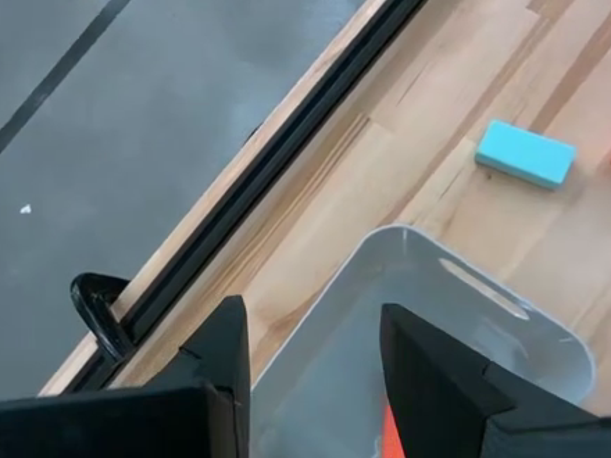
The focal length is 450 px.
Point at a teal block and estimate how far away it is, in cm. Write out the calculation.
Pixel: (515, 151)
Edge pixels: (481, 140), (568, 169)
Size in the image = sqrt((568 - 481)^2 + (169 - 140)^2) = 92 px
True size: about 6.1 cm
Distance = focal length * true size / size in the image = 450 * 6.1 / 92 = 29.8 cm
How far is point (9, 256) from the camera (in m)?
1.52
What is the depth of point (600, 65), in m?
0.33
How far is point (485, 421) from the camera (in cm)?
5.9
